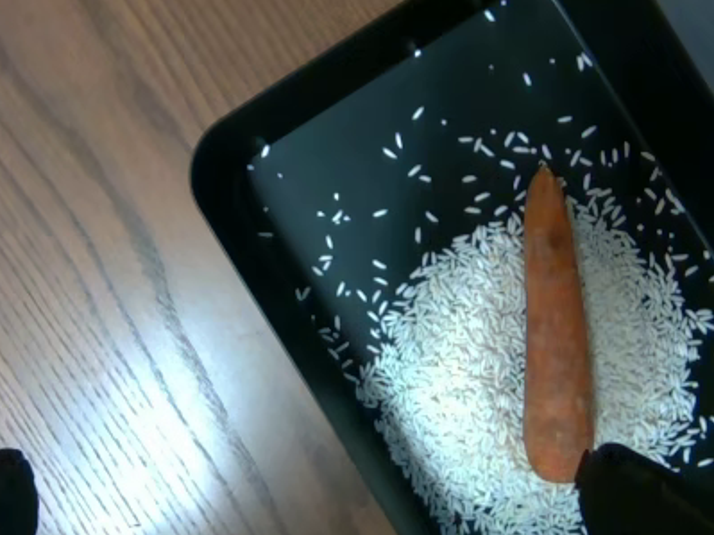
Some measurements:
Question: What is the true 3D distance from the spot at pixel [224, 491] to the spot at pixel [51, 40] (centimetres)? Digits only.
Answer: 23.0

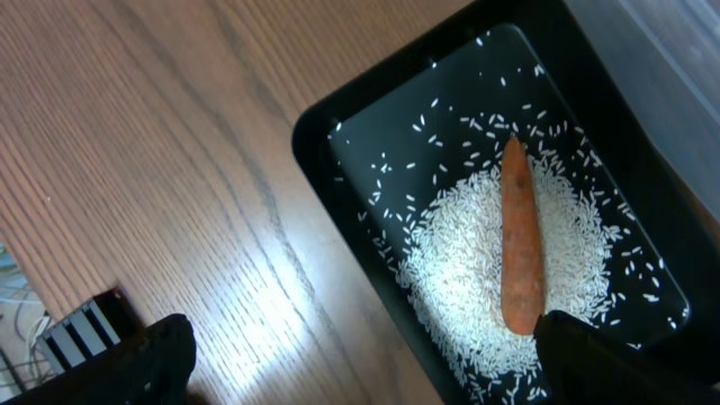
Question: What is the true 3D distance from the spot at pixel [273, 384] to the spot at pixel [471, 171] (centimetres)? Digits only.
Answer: 22.0

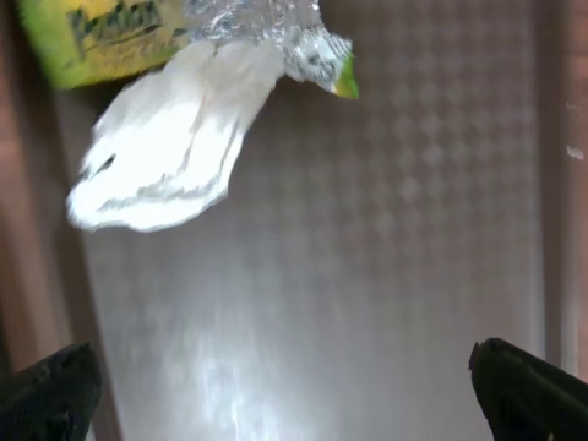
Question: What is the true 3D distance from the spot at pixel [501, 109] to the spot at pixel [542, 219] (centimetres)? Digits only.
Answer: 7.7

